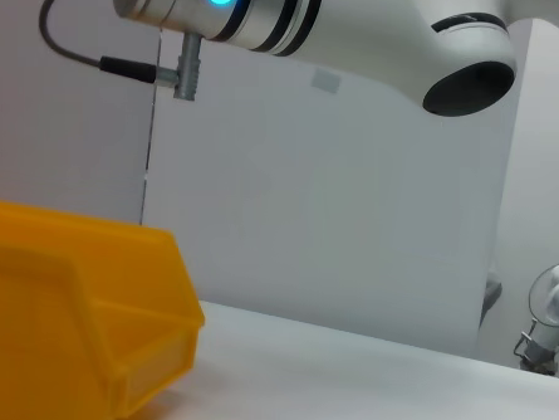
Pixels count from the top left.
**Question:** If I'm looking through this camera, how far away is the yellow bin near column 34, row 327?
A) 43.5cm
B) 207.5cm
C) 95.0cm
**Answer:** A

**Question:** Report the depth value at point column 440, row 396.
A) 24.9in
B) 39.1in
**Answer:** A

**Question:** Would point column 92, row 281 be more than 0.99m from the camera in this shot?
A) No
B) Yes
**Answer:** A

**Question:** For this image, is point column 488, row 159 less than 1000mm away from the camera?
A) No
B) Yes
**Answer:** B

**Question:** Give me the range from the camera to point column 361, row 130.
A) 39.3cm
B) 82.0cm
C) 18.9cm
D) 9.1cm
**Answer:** B

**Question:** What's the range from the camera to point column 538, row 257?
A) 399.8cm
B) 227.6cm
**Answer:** B

